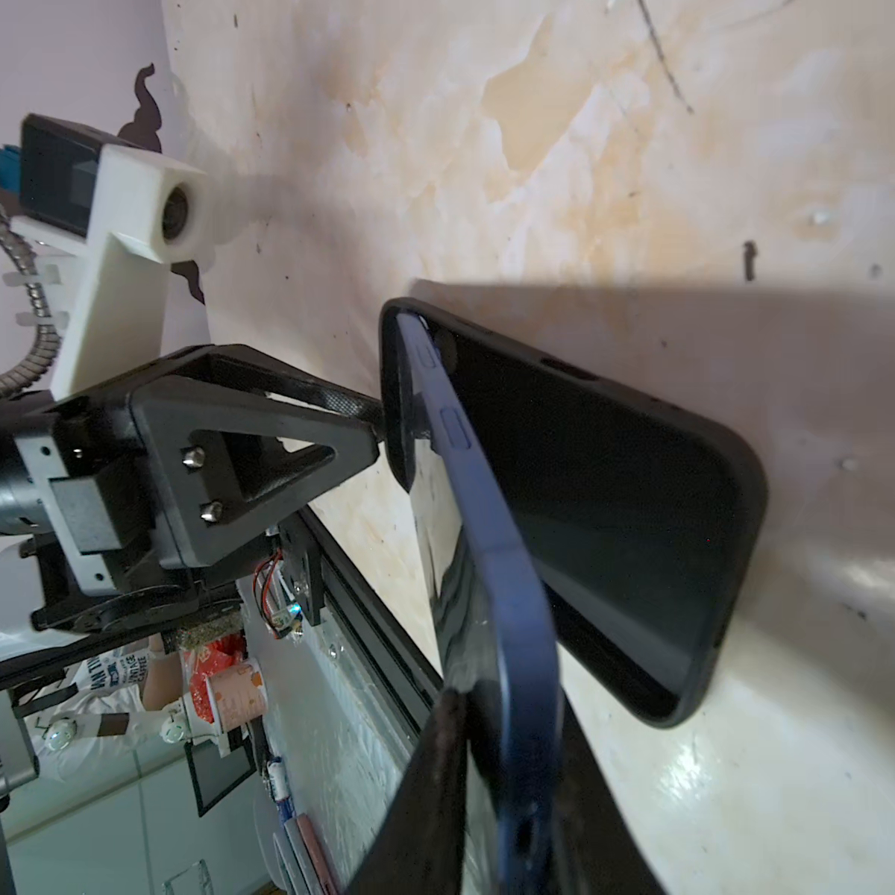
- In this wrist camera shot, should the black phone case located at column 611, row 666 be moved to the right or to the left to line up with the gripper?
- Left
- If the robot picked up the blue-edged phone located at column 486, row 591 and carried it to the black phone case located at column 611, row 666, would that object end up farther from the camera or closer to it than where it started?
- Farther
